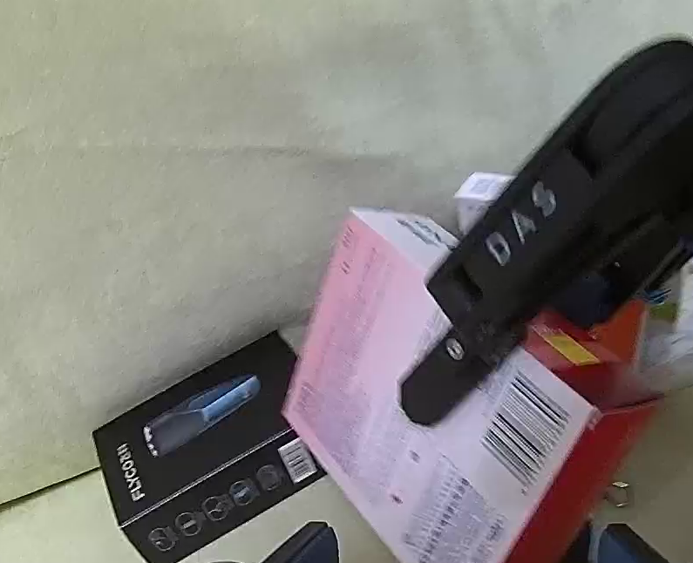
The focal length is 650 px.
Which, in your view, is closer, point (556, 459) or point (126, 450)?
point (556, 459)

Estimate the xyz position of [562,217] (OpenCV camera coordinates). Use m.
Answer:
(0.045, -0.014, 0.132)

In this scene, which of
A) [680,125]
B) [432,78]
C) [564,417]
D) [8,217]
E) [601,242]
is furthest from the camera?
[432,78]

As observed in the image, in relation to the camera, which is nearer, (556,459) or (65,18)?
(556,459)

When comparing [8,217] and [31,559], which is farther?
[31,559]

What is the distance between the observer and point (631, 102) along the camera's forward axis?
0.12 meters

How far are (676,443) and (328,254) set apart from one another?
209mm

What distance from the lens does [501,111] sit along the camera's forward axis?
35.3cm

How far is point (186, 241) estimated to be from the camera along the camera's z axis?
1.024 ft

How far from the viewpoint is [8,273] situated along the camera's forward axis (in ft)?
0.91

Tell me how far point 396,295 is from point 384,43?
15.1cm

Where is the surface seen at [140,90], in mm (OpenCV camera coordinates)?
(-91, -84, 267)

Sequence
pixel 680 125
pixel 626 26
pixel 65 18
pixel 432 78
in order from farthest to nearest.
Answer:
pixel 626 26
pixel 432 78
pixel 65 18
pixel 680 125

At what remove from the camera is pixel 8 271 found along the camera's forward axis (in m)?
0.28

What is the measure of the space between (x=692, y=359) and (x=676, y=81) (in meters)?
0.25

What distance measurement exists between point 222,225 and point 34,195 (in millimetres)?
94

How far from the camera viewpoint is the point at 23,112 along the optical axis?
0.25 metres

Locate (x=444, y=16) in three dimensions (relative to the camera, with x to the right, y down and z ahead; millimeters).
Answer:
(44, -135, 310)

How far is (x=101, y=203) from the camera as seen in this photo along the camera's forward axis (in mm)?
283

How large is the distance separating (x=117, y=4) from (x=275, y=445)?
0.707 ft

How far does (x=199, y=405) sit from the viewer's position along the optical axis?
13.24 inches

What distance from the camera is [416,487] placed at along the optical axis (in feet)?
0.69

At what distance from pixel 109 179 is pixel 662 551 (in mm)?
302
